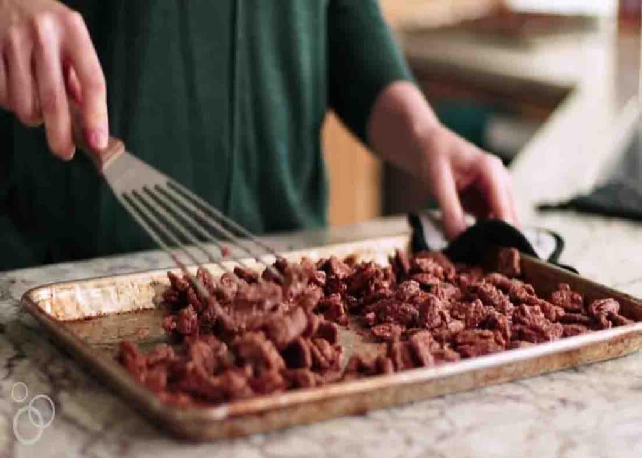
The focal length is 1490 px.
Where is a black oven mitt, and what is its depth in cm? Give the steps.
Position in the image: (487, 237)
Edges: (412, 234), (563, 246)
Span in the image = sqrt((563 - 412)^2 + (246 - 234)^2) = 151 px
Physical span: about 12.3 cm
Depth = focal length * physical span / span in the image = 1490 * 12.3 / 151 = 121.4 cm
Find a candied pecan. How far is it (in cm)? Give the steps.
Position in the image: (257, 353)
Edges: (235, 339), (283, 368)
Span in the image = sqrt((283 - 235)^2 + (368 - 339)^2) = 56 px
Physical span: about 3.4 cm
Depth = focal length * physical span / span in the image = 1490 * 3.4 / 56 = 90.5 cm
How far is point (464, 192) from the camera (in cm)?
130.3
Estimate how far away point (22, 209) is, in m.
1.316
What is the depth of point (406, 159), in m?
1.355
